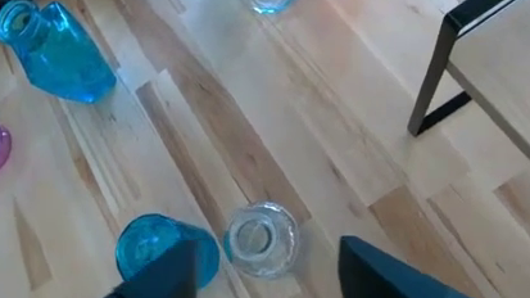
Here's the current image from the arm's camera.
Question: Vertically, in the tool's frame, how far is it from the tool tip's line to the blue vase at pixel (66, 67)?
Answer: up 0.7 inches

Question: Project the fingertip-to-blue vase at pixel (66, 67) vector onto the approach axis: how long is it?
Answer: 13.1 inches

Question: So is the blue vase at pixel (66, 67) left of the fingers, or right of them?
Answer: left

